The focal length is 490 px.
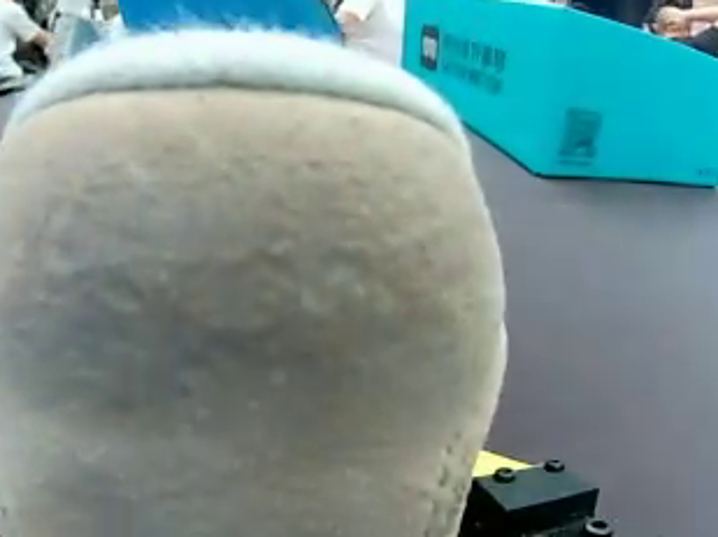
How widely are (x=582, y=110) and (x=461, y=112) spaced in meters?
0.164

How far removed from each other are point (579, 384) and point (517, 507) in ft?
0.422

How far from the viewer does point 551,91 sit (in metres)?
0.359

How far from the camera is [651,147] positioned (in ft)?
1.323

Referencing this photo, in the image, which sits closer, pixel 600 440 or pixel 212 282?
pixel 212 282

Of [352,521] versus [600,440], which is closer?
[352,521]

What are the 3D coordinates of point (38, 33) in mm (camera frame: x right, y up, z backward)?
(-1677, 1313, -2020)

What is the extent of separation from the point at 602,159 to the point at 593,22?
0.394 ft

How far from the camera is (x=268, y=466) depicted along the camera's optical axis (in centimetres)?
4.7

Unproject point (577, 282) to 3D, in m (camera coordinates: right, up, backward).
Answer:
(0.121, -0.008, -0.251)

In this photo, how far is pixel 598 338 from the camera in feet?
0.690

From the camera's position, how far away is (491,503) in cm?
7.6

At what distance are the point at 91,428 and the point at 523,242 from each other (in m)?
0.274

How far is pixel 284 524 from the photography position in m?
0.048

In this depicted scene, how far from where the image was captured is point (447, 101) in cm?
53.4

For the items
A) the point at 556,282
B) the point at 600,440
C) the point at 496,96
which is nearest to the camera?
the point at 600,440

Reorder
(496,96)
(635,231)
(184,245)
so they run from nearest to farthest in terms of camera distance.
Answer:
(184,245) < (635,231) < (496,96)

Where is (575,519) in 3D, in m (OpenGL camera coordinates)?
(0.041, -0.043, -0.073)

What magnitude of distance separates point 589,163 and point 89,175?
1.409 ft

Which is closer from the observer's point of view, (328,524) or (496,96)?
(328,524)

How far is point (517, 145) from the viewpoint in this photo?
413 millimetres

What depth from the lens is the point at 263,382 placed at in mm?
45

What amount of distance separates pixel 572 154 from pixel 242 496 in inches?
16.06
